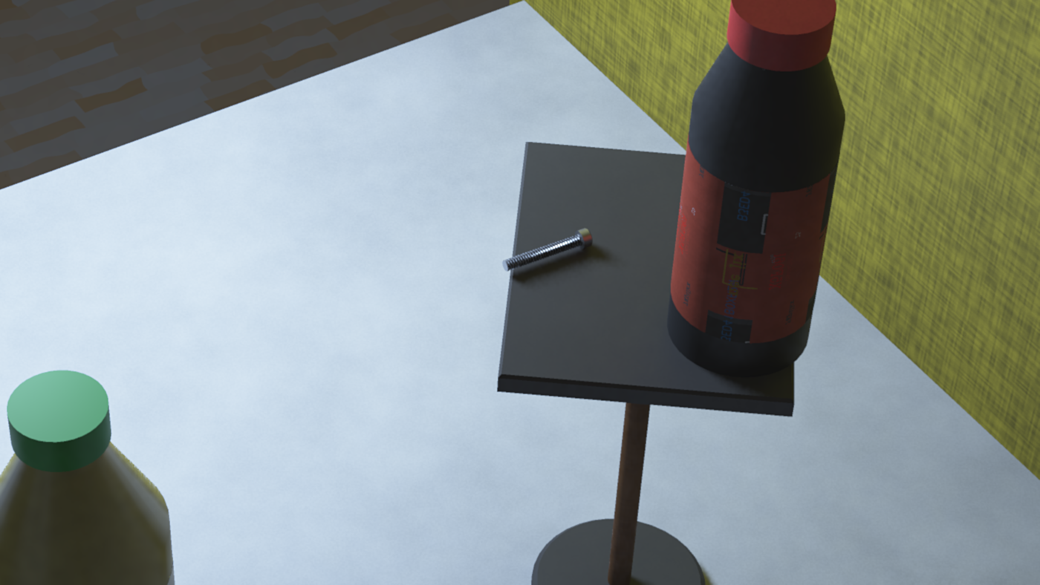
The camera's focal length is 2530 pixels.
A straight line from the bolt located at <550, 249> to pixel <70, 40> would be 65.4 inches long.
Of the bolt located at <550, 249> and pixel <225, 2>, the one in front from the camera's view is the bolt located at <550, 249>.
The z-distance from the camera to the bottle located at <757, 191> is 29.1 inches.
